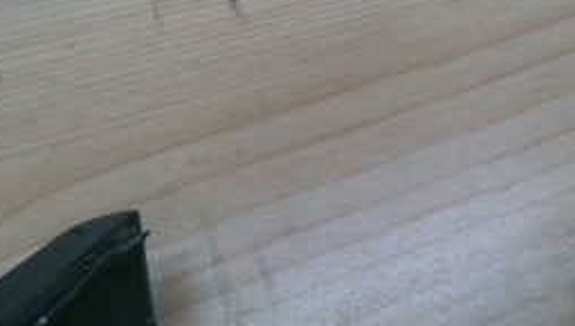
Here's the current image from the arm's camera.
Between pixel (376, 257) and pixel (93, 106), the greater distance from the camera belongs to pixel (93, 106).
The estimated distance from pixel (151, 210) to pixel (342, 228) is 4.3 cm.
Pixel (439, 207) sits 10.5 cm from the camera.
Straight-line distance, pixel (93, 106) to pixel (353, 187): 6.8 cm.
The z-distance from the camera to pixel (151, 210) is 11.1 cm.
From the lens, pixel (353, 187) is about 10.9 cm away.
